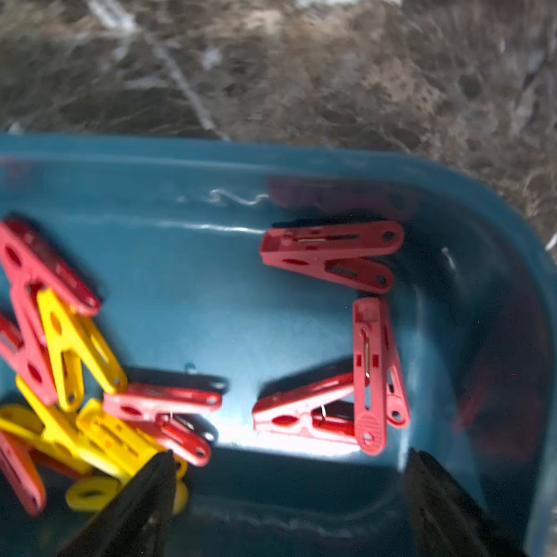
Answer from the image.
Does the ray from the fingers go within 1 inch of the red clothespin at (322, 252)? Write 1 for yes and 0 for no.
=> 0
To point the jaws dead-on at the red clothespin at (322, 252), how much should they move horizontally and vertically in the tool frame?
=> Right: 1.2 centimetres, up: 4.5 centimetres.
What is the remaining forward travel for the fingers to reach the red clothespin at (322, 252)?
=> 5.0 centimetres.
